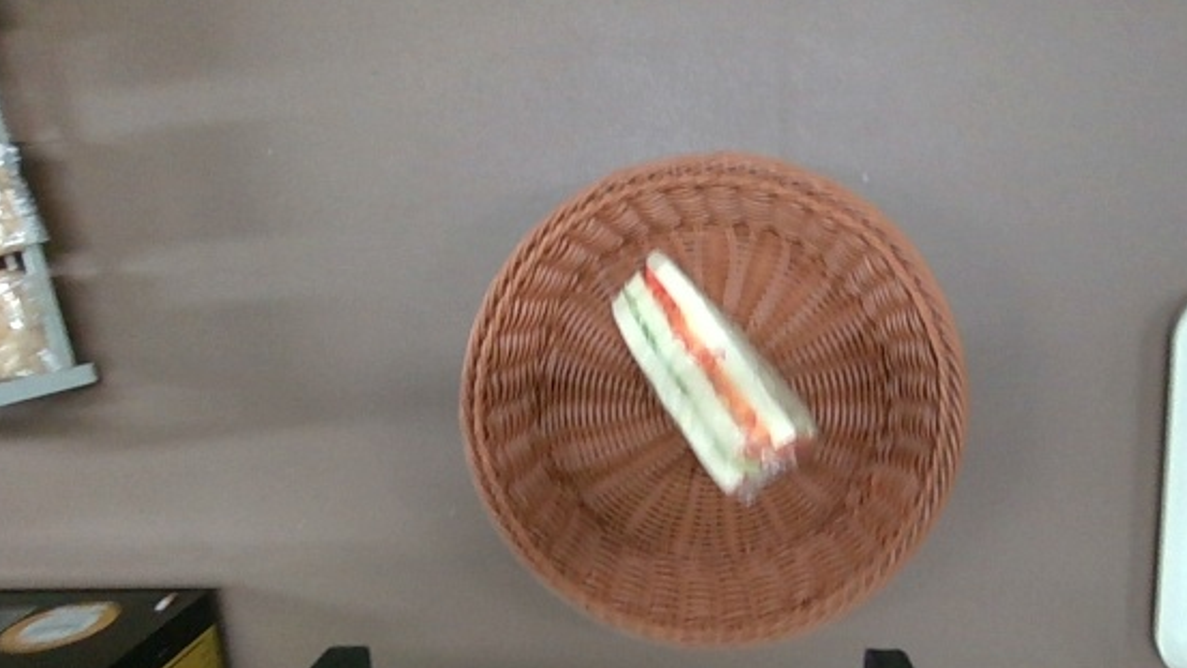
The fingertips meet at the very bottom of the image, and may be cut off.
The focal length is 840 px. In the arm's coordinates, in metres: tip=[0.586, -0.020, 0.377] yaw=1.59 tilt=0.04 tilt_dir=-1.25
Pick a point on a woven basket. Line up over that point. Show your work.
Woven basket: pixel (591, 484)
Going straight down, the gripper lands at: (679, 399)
Error right in the image: about -0.062 m
Error up in the image: about -0.072 m
Image right, in the arm's axes = (cos(yaw), sin(yaw)) = (cos(1.59), sin(1.59)) = (-0.019, 1.000)
Image up, in the arm's axes = (-sin(yaw), cos(yaw)) = (-1.000, -0.019)
Move = error right * image right + error up * image up = -0.062 * (-0.019, 1.000) + (-0.072) * (-1.000, -0.019) = (0.073, -0.061) m
New position = tip + move = (0.586, -0.020) + (0.073, -0.061) = (0.659, -0.081) m
Length of the move = sqrt(0.073^2 + (-0.061)^2) = 0.095 m
Already lined up (within 0.02 m)? 0.095 >= 0.02, so no
